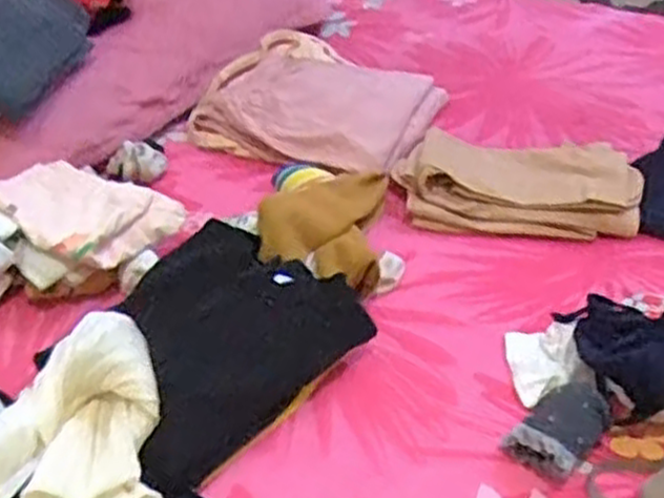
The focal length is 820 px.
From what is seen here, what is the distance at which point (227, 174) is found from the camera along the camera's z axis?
1012 mm

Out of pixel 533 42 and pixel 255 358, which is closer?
pixel 255 358

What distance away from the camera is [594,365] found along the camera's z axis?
0.690 meters

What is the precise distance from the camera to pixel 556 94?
114.8cm

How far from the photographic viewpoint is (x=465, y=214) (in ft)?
3.029

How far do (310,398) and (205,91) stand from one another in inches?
20.93

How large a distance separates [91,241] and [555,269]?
1.563 feet

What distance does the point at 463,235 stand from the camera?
0.921 metres

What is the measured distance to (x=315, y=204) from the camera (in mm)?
877

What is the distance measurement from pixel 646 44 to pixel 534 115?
10.29 inches

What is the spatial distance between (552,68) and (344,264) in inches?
22.48

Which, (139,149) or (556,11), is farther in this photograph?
(556,11)

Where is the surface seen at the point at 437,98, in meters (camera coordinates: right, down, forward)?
(0.139, -0.198, 1.081)

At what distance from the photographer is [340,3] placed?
4.386 feet

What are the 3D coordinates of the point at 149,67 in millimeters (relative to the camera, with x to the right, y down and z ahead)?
(-231, -230, 1039)

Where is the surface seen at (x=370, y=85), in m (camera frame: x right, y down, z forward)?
(0.049, -0.208, 1.047)

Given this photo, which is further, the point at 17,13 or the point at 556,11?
the point at 556,11

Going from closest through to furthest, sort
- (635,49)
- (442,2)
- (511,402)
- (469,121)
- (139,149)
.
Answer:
1. (511,402)
2. (139,149)
3. (469,121)
4. (635,49)
5. (442,2)

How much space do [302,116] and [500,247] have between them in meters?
0.299

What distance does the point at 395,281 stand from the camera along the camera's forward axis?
833 millimetres

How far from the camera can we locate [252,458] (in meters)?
0.666

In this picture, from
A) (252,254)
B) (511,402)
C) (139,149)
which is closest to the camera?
(511,402)

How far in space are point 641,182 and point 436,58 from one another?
1.393ft
